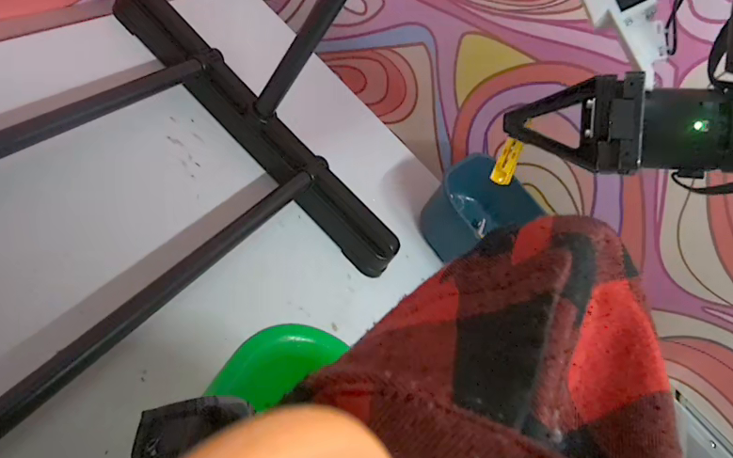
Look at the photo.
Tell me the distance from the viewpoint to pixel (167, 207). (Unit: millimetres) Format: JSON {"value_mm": 550}
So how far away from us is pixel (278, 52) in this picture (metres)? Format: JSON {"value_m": 0.791}
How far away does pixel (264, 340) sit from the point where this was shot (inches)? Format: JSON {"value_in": 16.3}
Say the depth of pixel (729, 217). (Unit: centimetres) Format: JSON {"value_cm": 75.3}
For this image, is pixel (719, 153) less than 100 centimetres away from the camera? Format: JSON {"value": true}
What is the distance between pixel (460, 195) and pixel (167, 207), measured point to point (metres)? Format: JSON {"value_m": 0.405}
